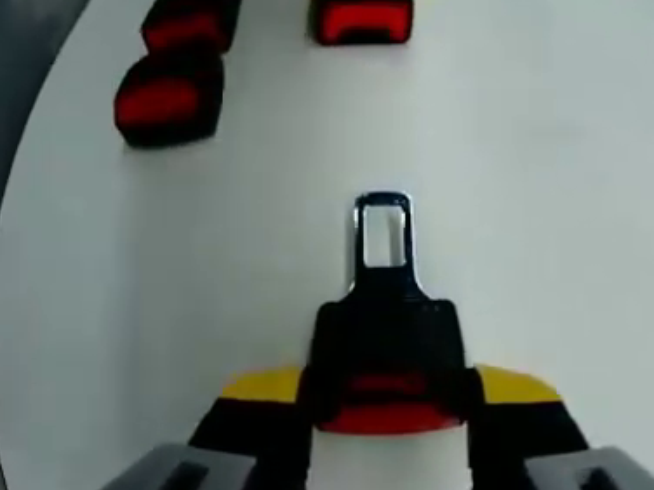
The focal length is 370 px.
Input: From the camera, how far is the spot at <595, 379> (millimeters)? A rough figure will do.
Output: approx. 121 millimetres
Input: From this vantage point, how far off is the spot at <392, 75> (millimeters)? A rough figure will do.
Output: approx. 166 millimetres
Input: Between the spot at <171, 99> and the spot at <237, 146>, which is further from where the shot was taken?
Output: the spot at <237, 146>
